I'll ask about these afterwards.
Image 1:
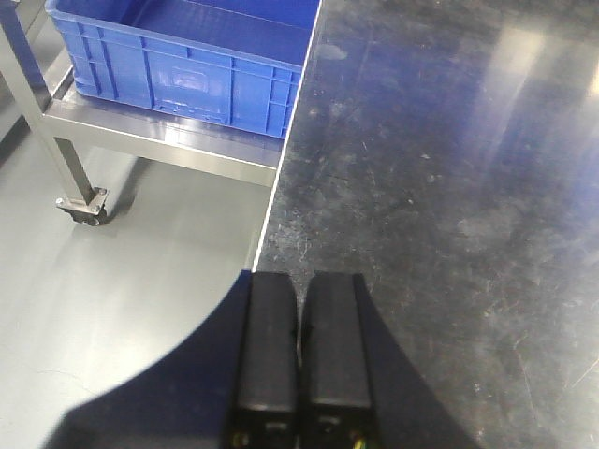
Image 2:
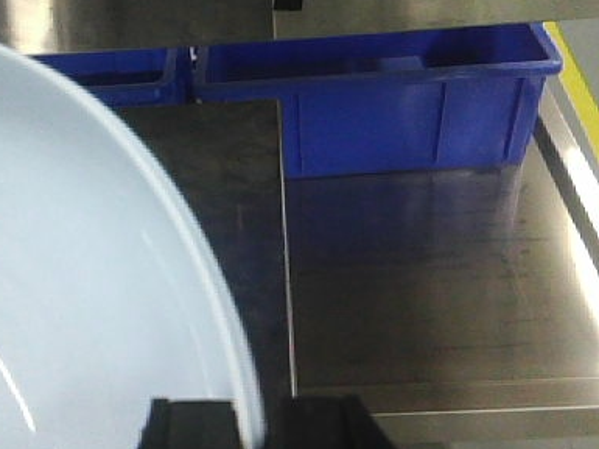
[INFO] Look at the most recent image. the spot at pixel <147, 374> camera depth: 0.15 m
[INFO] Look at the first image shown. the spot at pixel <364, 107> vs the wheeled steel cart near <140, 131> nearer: the spot at pixel <364, 107>
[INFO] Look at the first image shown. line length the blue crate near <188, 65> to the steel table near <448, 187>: 0.55 m
